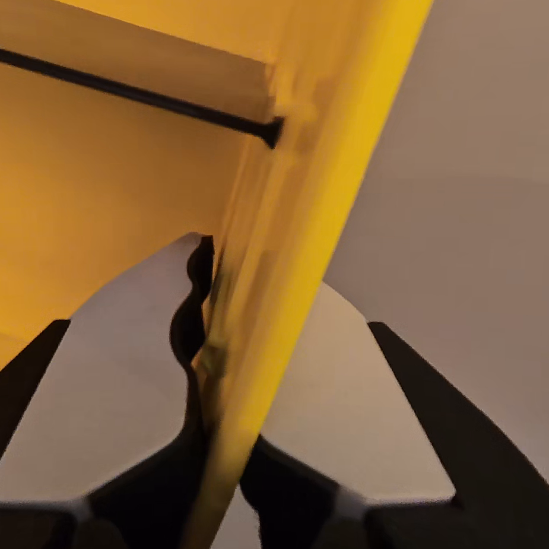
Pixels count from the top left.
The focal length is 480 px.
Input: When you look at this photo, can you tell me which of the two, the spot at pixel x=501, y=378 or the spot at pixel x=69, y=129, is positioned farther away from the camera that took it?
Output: the spot at pixel x=501, y=378
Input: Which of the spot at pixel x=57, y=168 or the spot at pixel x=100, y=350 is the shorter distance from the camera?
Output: the spot at pixel x=100, y=350
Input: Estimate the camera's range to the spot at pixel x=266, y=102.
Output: 105 mm
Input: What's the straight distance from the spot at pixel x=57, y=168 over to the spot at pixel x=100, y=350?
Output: 95 mm
